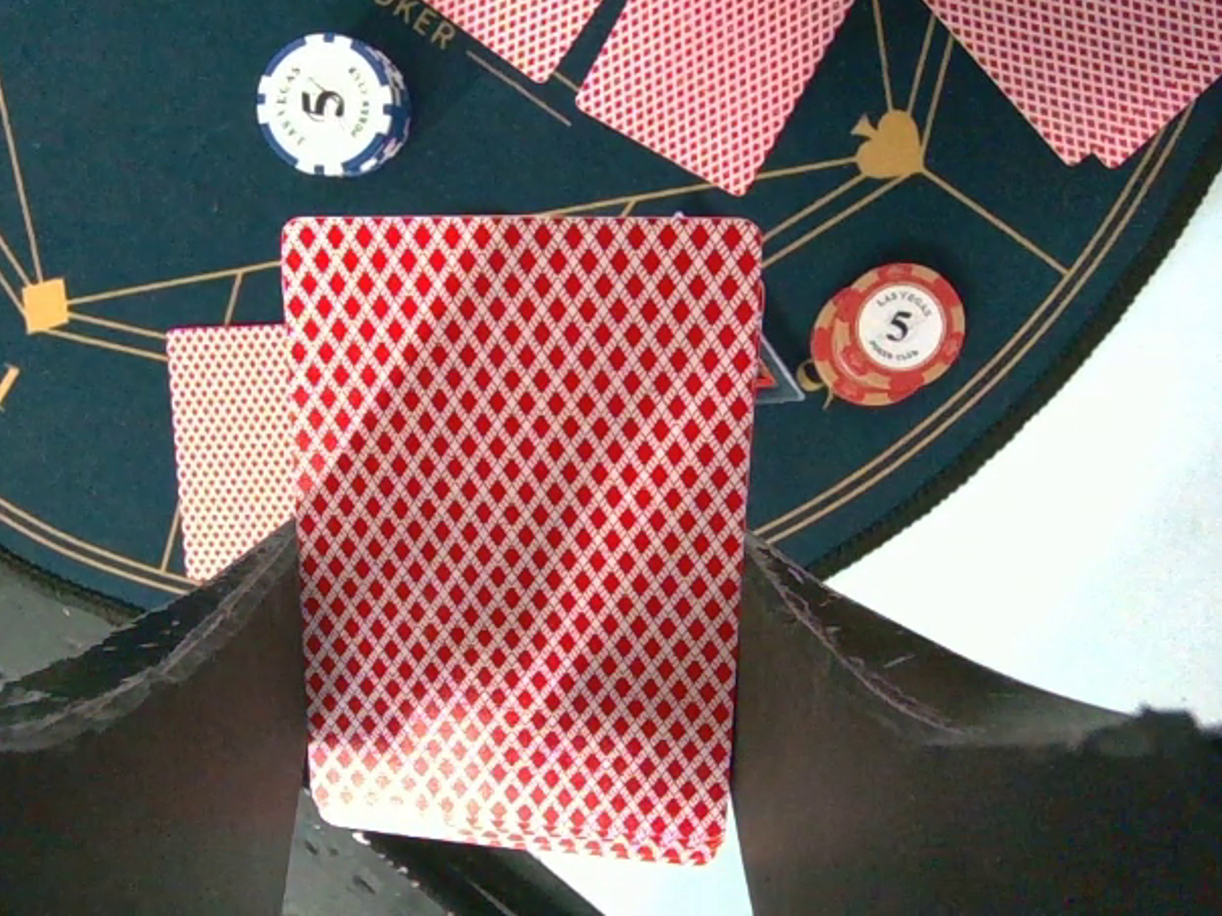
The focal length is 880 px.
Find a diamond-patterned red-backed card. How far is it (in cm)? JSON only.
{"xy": [525, 347], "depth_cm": 11.4}
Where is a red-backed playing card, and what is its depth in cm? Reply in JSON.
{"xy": [227, 359], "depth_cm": 29.8}
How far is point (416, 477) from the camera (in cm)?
12.0
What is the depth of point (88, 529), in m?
0.307
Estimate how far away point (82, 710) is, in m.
0.071
